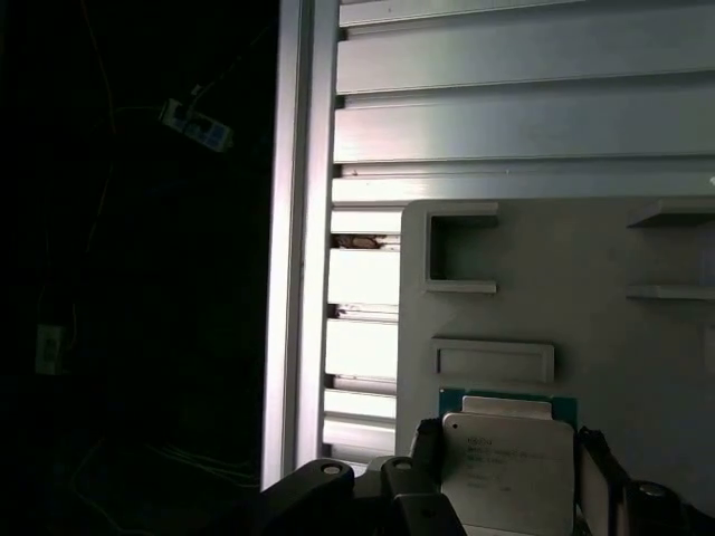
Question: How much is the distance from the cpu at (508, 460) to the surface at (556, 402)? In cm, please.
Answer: 2.8 cm

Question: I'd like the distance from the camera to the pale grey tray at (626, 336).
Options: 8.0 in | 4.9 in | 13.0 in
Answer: 8.0 in

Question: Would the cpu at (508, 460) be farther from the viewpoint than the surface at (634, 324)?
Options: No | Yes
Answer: No

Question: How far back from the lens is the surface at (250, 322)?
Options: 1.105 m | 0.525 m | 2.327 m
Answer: 1.105 m

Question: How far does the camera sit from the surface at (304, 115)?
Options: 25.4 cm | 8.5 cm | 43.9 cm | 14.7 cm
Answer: 25.4 cm

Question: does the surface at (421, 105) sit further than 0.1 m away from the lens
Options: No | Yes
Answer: Yes

